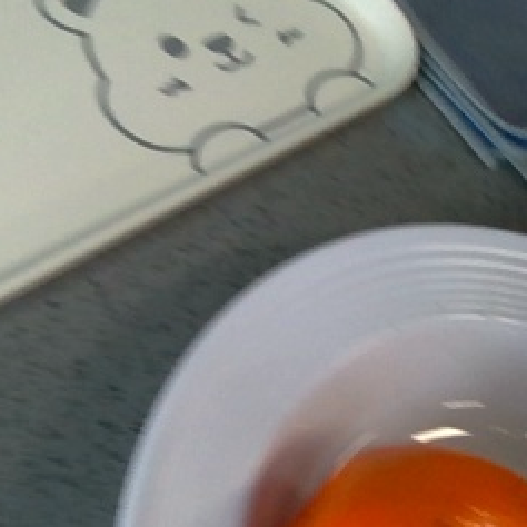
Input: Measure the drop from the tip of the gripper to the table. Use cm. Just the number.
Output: 13.6
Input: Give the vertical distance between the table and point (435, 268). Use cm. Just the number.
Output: 3.5
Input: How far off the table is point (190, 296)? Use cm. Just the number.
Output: 0.0
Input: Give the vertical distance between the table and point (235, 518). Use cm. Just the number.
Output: 3.0
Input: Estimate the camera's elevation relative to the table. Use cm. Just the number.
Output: 22.9
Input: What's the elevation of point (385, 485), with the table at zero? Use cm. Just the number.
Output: 5.5
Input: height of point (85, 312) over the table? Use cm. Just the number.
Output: 0.0
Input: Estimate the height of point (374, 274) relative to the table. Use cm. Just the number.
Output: 3.5
